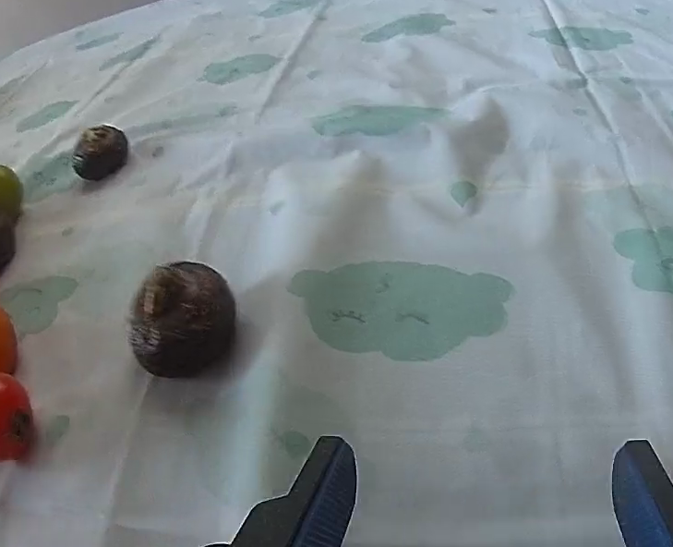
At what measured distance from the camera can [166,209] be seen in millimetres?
263

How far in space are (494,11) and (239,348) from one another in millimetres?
325

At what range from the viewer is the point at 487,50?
32.5 cm

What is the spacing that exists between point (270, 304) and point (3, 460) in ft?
0.385

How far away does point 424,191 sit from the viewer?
22.8cm

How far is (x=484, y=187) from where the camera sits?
0.732 feet

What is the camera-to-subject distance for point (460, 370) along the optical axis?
162 mm

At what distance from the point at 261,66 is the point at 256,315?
0.237m

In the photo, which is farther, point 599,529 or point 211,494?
point 211,494

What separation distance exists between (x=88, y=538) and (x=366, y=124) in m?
0.220

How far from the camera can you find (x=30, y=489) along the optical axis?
0.166m

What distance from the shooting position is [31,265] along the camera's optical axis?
0.262 m

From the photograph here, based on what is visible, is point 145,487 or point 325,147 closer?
point 145,487

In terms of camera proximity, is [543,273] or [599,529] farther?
[543,273]

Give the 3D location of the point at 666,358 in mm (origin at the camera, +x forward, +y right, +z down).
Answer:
(146, 96, 25)

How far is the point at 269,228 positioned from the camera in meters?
0.232

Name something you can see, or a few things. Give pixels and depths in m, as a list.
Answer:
- dark fruit (181, 318): 0.175 m

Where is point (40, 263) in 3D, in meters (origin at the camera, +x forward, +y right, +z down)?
(0.261, -0.153, -0.007)
